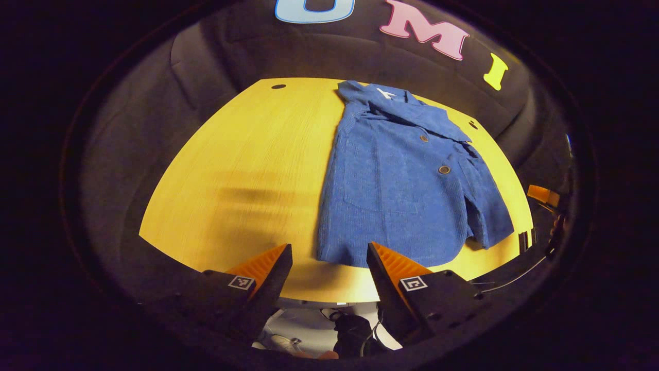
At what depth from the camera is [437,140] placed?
12.88 inches

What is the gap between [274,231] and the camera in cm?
19.4

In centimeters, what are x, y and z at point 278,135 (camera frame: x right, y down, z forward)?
(-10.1, -12.3, 29.8)

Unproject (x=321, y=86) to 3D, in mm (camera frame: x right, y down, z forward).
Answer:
(-29, -414, 471)

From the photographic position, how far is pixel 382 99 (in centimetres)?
39.2

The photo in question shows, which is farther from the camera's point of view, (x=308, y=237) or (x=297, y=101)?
(x=297, y=101)

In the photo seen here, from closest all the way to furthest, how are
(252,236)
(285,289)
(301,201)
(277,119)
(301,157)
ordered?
(285,289)
(252,236)
(301,201)
(301,157)
(277,119)

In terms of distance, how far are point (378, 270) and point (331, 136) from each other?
0.278m

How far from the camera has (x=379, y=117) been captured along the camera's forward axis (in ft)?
1.158

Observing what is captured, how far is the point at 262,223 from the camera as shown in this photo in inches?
7.80

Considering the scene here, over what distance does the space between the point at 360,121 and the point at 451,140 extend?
25.6 centimetres

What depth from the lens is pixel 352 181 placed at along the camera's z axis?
0.246m

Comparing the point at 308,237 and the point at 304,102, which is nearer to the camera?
the point at 308,237

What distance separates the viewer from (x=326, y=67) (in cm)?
48.2

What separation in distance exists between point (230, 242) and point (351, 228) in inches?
6.40

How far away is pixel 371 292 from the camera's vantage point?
16.0 centimetres

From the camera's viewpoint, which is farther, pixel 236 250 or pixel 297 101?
pixel 297 101

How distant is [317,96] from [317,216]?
0.413 meters

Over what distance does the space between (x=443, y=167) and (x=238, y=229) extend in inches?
14.66

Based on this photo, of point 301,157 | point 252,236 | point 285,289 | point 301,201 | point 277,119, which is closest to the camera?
point 285,289

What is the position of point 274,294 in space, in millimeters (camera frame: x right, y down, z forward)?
(-36, 77, 82)

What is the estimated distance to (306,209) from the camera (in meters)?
0.216

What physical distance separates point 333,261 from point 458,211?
223 mm
